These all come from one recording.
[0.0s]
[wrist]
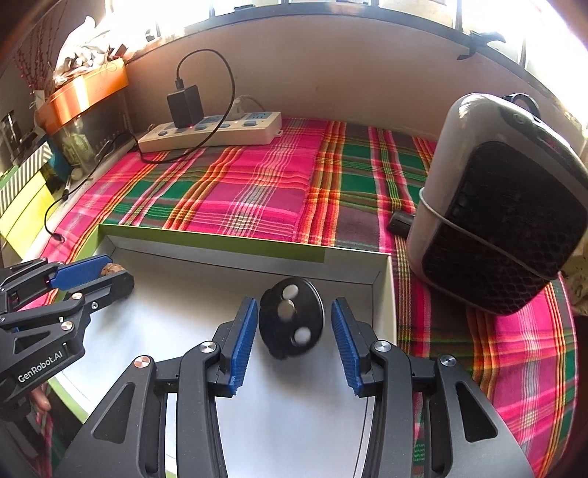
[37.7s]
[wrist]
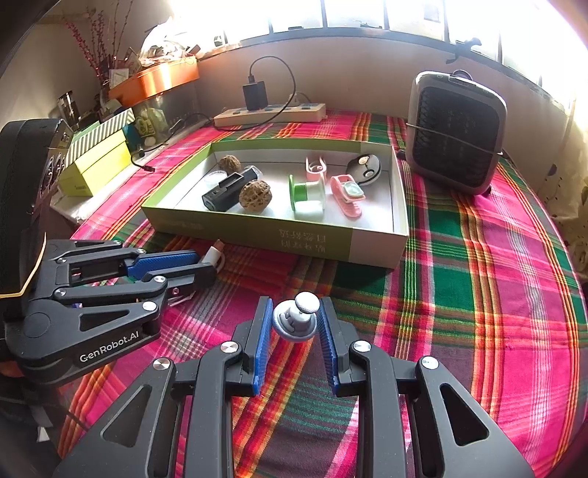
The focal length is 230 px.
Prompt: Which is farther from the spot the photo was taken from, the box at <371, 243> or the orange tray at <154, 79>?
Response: The orange tray

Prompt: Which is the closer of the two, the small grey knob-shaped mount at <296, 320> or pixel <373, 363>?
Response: Pixel <373, 363>

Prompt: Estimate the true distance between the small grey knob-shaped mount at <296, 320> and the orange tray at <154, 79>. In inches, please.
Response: 23.4 inches

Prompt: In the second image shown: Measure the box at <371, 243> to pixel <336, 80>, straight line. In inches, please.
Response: 18.6 inches

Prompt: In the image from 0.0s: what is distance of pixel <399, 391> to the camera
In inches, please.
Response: 2.1 inches

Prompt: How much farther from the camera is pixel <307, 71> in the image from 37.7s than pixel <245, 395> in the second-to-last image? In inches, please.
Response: 12.3 inches

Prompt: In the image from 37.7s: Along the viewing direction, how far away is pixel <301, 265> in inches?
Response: 6.7 inches

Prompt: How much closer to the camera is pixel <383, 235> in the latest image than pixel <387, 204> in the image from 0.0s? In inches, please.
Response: 2.5 inches

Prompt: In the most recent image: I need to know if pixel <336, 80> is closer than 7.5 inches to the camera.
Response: Nope

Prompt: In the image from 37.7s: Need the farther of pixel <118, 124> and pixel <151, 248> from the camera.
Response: Pixel <118, 124>

